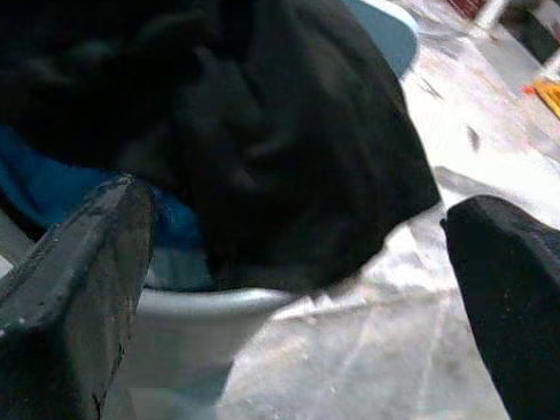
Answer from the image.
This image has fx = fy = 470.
- what is distance of point [163, 241] to the camera
Give it in millimeters.
- About 328 mm from the camera.
- What's the distance from my viewpoint to point [18, 10] (millimeters)?
- Somewhere near 218 mm.
- Measured from the camera, is point [57, 285] farther than point [354, 61]? Reply YES or NO.
- NO
- How far off is point [175, 85] from whoever took this picture (millimeters)?
- Its depth is about 264 mm.
- What's the camera depth reading for point [241, 69] (millimeters)?
- Close to 276 mm.
